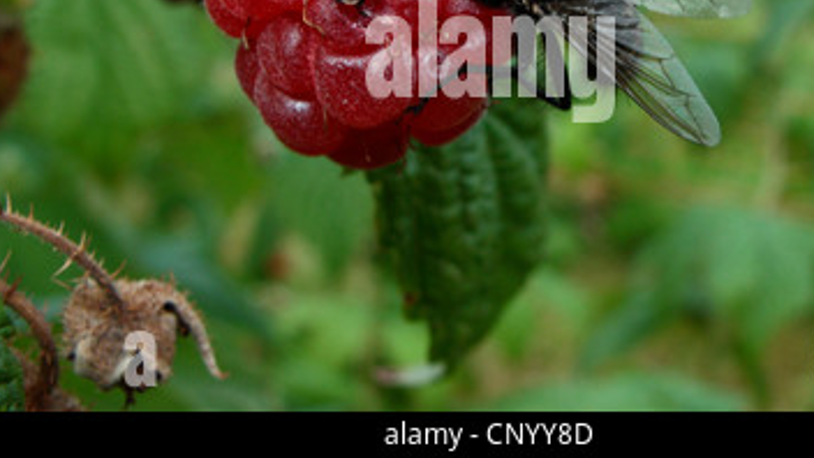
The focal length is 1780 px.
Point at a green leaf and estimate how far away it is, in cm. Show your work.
Position in the image: (465, 225)
Endpoints: (431, 359), (505, 102)
Span in the image = √((505 − 431)² + (359 − 102)²) = 267 px
Real span ≈ 1.5 cm
Depth = focal length × real span ÷ span in the image = 1780 × 1.5 ÷ 267 = 10.0 cm
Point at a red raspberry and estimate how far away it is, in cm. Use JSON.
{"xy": [334, 33], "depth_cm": 7.9}
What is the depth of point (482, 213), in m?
0.098
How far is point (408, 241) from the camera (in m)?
0.097
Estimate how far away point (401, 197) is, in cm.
9.5
